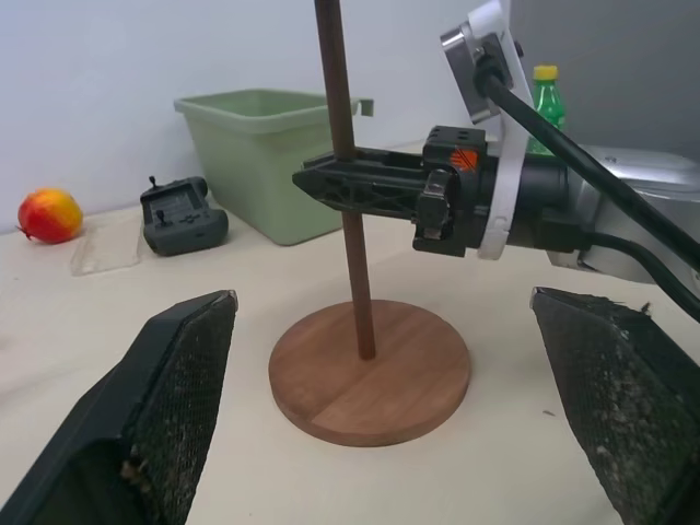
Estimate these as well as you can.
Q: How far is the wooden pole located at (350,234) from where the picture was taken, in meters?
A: Its depth is about 0.244 m.
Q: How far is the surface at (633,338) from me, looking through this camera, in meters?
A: Its depth is about 0.069 m.
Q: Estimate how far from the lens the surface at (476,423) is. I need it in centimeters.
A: Maybe 26.4 cm.
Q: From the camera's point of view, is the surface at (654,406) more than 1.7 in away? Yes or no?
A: Yes
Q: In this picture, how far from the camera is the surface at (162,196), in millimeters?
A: The camera is 607 mm from the surface at (162,196).
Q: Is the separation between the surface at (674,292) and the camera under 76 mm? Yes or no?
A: No
